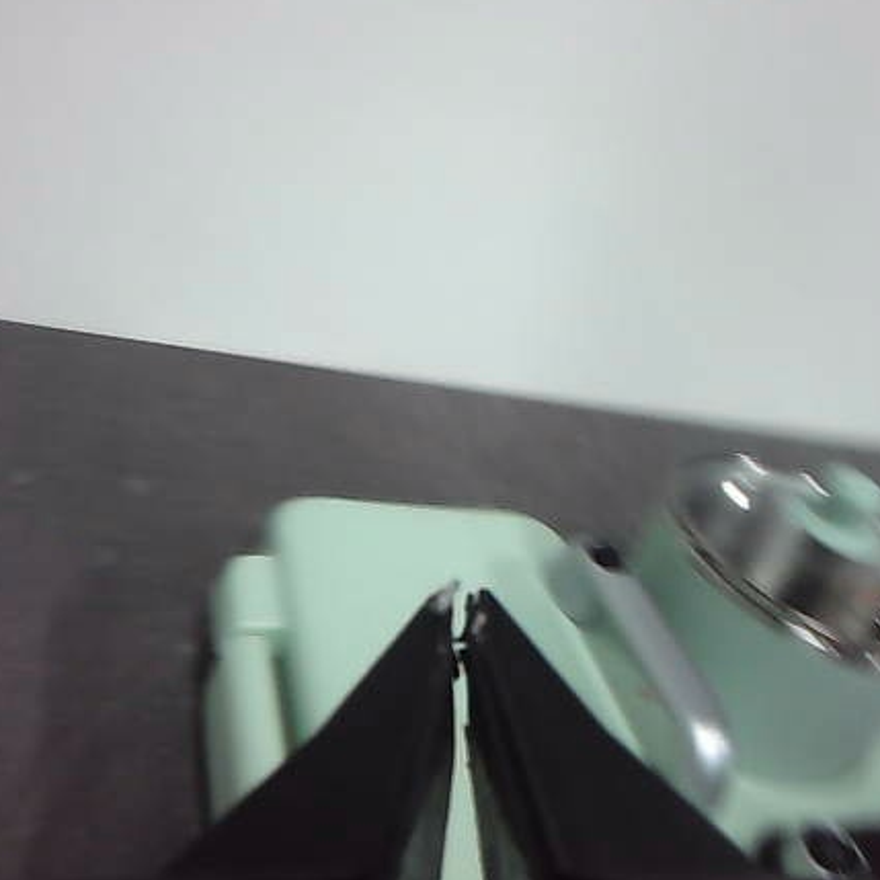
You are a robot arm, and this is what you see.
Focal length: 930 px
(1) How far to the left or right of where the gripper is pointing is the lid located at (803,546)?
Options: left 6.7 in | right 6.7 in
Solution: right 6.7 in
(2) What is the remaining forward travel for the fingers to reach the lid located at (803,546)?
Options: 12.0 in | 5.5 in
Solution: 12.0 in
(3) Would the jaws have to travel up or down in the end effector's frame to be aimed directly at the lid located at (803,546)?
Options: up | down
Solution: down
